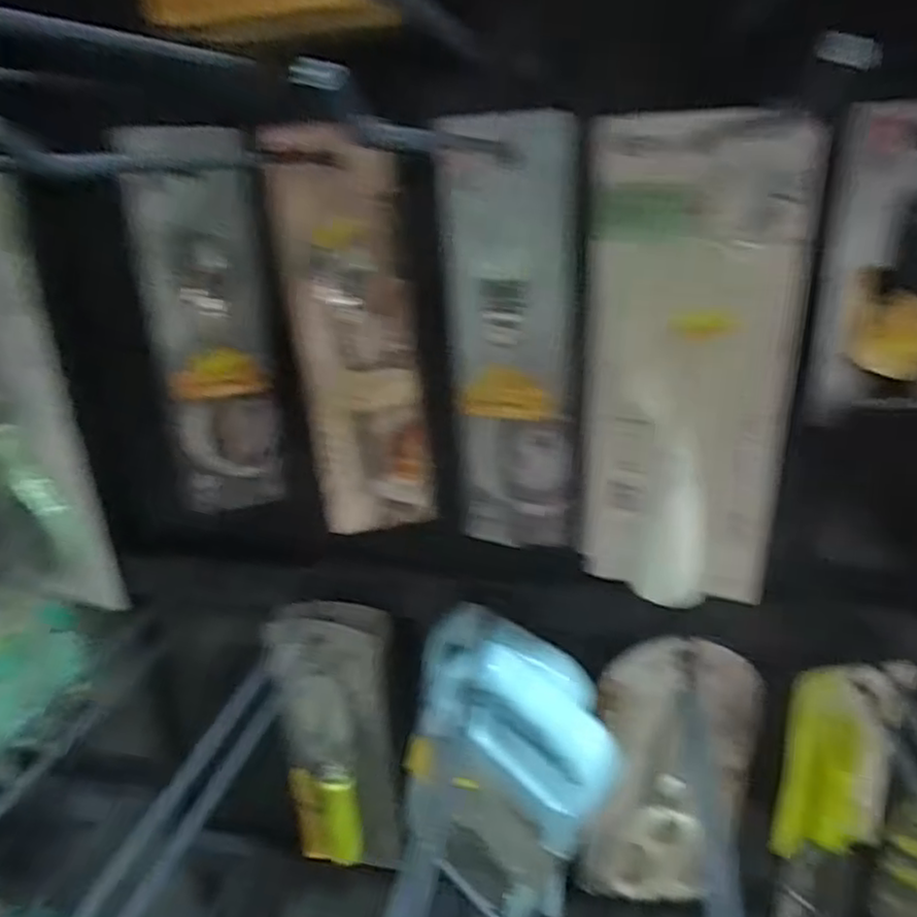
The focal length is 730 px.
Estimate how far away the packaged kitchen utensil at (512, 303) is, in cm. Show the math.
Edges: (504, 113), (504, 546)
Real span ≈ 24.7 cm
Span in pixels = 546 - 113 = 433 px
Distance = focal length * real span / span in pixels = 730 * 24.7 / 433 = 41.6 cm
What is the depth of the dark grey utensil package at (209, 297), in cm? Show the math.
Edges: (175, 128), (244, 510)
Real span ≈ 25.0 cm
Span in pixels = sqrt((244 - 175)^2 + (510 - 128)^2) = 388 px
Distance = focal length * real span / span in pixels = 730 * 25.0 / 388 = 47.0 cm
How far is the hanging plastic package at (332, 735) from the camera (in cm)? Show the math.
Edges: (323, 601), (340, 864)
Real span ≈ 21.5 cm
Span in pixels = sqrt((340 - 323)^2 + (864 - 601)^2) = 264 px
Distance = focal length * real span / span in pixels = 730 * 21.5 / 264 = 59.5 cm
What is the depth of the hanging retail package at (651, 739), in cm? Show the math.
Edges: (687, 638), (656, 903)
Real span ≈ 20.9 cm
Span in pixels = sqrt((687 - 656)^2 + (903 - 638)^2) = 267 px
Distance = focal length * real span / span in pixels = 730 * 20.9 / 267 = 57.1 cm
